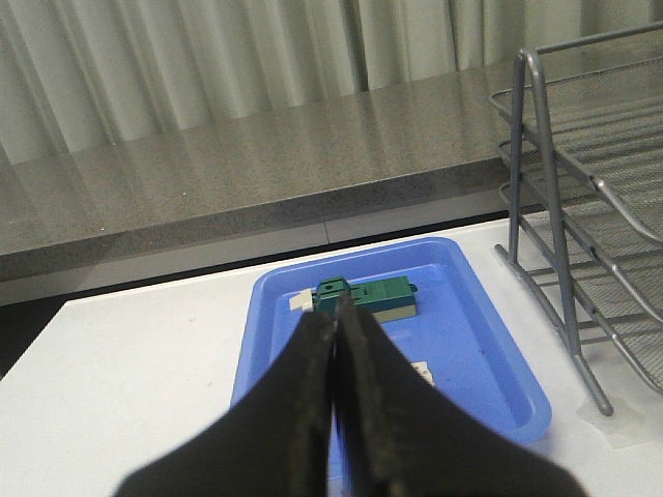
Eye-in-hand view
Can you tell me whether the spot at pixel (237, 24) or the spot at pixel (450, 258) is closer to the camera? The spot at pixel (450, 258).
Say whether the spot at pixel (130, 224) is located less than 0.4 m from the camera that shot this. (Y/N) N.
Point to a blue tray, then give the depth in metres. (470, 337), 0.511 m
